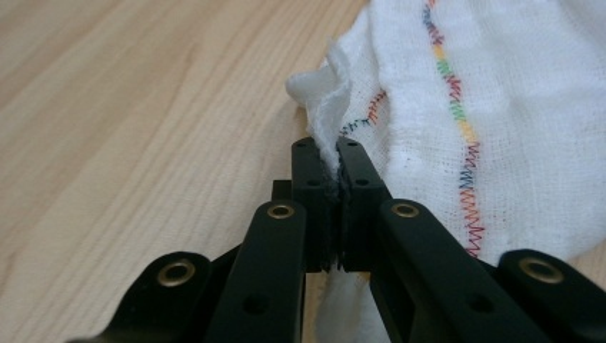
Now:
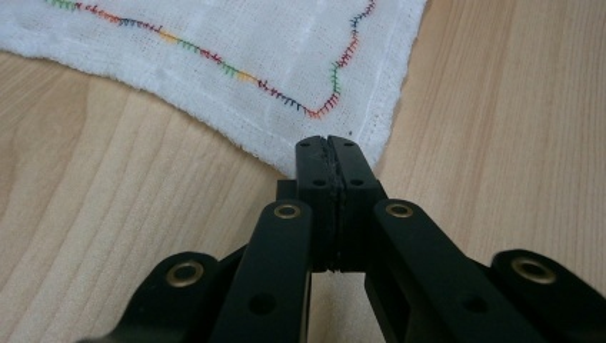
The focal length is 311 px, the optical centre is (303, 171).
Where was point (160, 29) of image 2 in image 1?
hidden
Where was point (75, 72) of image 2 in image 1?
hidden
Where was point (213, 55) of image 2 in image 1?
hidden
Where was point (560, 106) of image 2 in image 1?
out of view
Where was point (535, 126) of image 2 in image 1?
out of view
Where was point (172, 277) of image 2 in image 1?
on the gripper
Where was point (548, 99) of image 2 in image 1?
out of view
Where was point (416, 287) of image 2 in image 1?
on the gripper
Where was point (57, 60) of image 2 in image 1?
hidden
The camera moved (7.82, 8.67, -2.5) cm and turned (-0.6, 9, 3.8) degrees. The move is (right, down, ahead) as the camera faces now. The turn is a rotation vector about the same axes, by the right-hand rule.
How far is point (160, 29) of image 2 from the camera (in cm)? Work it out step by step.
Match in image 1: hidden, so can't triangulate
Depth ≈ 14.2 cm
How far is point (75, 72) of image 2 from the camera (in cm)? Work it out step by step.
Match in image 1: hidden, so can't triangulate
Depth ≈ 13.0 cm
